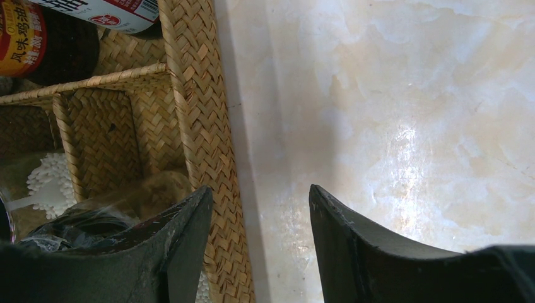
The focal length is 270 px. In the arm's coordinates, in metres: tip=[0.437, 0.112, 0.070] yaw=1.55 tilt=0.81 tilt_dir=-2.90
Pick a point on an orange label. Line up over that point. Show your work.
Orange label: at (23, 33)
Going straight down, the gripper lands at: (279, 175)
Gap right in the picture ≈ -0.143 m
Gap up in the picture ≈ 0.089 m
Picture right, in the arm's axes = (cos(yaw), sin(yaw)) = (cos(1.55), sin(1.55)) = (0.021, 1.000)
Picture up, in the arm's axes = (-sin(yaw), cos(yaw)) = (-1.000, 0.021)
Move = gap right · picture right + gap up · picture up = -0.143 · (0.021, 1.000) + 0.089 · (-1.000, 0.021) = (-0.092, -0.141) m
Goal = tip + move = (0.437, 0.112) + (-0.092, -0.141) = (0.345, -0.029) m
Length of the move = √((-0.092)² + (-0.141)²) = 0.168 m
Lined up before moving (within 0.02 m)? 0.168 ≥ 0.02, so no
